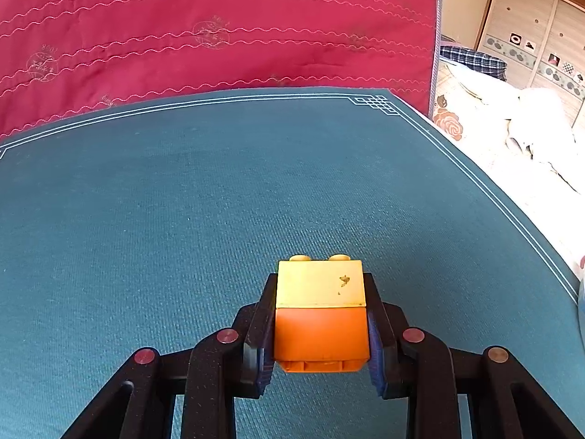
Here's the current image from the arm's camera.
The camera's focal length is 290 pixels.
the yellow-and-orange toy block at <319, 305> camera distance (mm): 96
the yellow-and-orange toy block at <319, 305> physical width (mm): 32
